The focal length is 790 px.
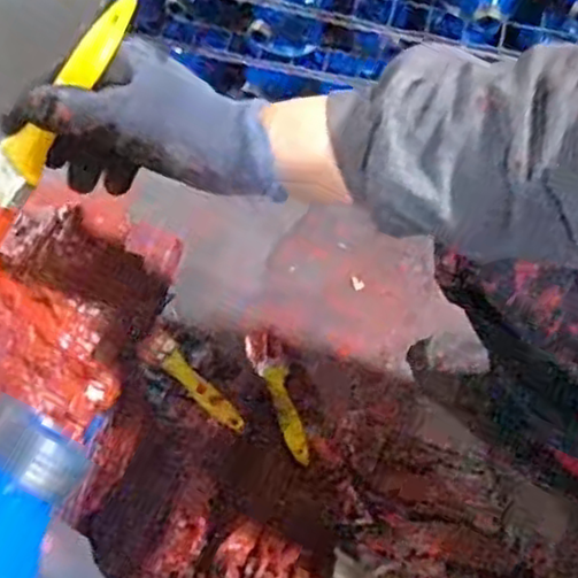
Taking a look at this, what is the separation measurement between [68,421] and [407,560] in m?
0.388

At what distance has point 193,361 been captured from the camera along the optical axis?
0.812 metres

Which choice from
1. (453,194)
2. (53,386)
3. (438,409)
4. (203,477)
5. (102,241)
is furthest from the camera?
(438,409)

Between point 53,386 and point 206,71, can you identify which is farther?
point 206,71

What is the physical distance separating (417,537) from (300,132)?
492mm

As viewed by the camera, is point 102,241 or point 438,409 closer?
point 102,241

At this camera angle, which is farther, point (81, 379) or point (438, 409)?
point (438, 409)

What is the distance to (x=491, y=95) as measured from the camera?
1.277 ft

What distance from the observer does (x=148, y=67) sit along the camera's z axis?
425 millimetres

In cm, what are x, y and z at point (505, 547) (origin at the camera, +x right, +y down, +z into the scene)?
(20.8, 24.9, 76.4)

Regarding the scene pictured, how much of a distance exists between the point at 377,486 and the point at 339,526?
5.7cm

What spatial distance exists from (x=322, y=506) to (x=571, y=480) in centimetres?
24.8

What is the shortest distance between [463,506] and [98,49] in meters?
0.569

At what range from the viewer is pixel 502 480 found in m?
0.796

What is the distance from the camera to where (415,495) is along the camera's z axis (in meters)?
0.789

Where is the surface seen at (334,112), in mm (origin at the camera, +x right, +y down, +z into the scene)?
(25, -95, 421)

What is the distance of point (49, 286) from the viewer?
518 mm

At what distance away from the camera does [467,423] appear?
83.0cm

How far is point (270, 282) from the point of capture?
0.915 m

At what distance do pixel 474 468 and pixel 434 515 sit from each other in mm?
66

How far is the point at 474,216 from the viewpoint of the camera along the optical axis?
40.7 centimetres

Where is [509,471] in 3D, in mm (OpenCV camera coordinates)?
(222, 184, 799)

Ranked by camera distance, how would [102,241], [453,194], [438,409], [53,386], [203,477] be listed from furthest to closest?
[438,409] > [203,477] > [102,241] > [53,386] > [453,194]
